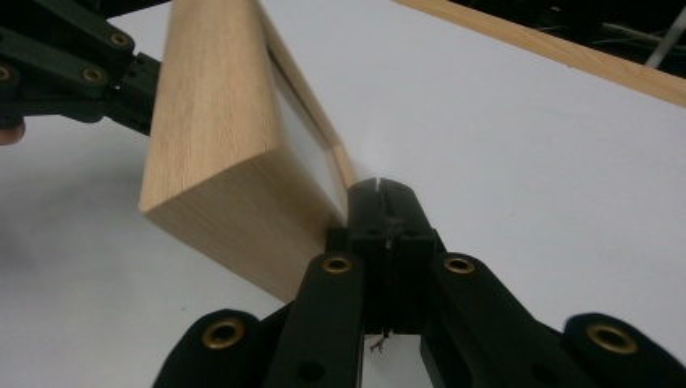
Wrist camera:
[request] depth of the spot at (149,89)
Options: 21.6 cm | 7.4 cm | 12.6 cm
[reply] 12.6 cm
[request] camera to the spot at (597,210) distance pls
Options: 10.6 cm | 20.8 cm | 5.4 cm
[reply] 20.8 cm
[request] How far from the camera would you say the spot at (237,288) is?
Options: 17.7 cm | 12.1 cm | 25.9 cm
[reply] 17.7 cm
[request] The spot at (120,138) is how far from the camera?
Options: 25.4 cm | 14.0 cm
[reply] 25.4 cm
